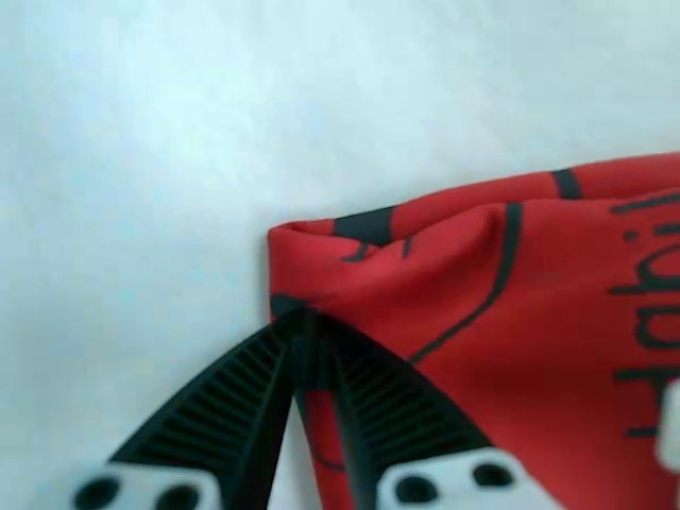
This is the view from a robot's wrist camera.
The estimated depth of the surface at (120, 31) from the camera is 10.9 cm.
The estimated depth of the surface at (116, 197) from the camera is 11.7 cm.
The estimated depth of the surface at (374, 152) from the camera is 11.4 cm.
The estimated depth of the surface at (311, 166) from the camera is 11.5 cm.
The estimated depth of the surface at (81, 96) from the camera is 11.2 cm.
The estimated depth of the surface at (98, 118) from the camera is 11.3 cm.
